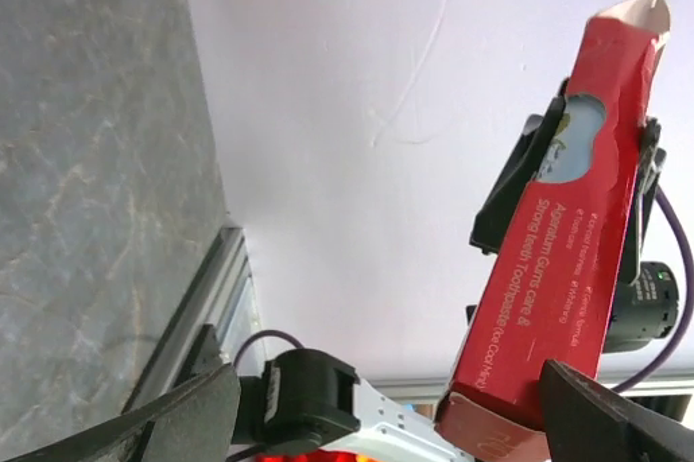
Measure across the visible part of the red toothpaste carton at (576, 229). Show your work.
Real size ≈ 3.7 cm
Edge pixels: (518, 207), (621, 247)
Apparent size = √((621 − 518)² + (247 − 207)²) = 110 px
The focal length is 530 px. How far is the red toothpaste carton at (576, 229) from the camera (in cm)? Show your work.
Distance from the camera = focal length × real size / apparent size = 530 × 3.7 / 110 = 17.8 cm
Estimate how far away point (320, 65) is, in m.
0.601
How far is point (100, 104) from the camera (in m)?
0.352
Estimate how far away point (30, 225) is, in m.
0.276
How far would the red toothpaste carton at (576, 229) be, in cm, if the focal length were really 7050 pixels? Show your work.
Distance from the camera = focal length × real size / apparent size = 7050 × 3.7 / 110 = 237.1 cm
